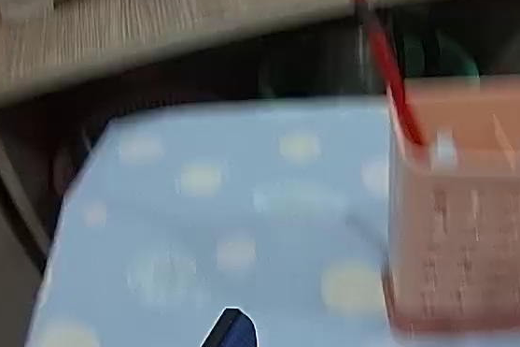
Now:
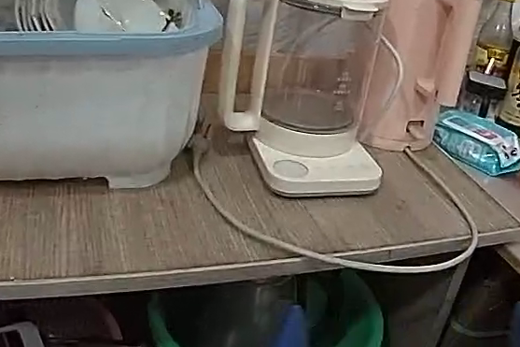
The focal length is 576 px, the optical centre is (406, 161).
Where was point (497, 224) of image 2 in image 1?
out of view
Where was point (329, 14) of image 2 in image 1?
out of view
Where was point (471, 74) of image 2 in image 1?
out of view
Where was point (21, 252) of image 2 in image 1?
[148, 22]
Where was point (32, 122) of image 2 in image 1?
out of view
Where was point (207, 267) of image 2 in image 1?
[318, 2]
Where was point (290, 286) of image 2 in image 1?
[390, 43]
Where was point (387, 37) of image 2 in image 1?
out of view
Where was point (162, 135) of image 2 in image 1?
out of view
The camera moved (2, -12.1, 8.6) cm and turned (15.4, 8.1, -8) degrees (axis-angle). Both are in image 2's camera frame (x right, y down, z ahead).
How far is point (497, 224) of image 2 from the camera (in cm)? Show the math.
Match in image 1: out of view, so can't triangulate
Depth by eye ≈ 69.3 cm
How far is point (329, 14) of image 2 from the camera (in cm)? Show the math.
Match in image 1: out of view, so can't triangulate
Depth by eye ≈ 59.6 cm
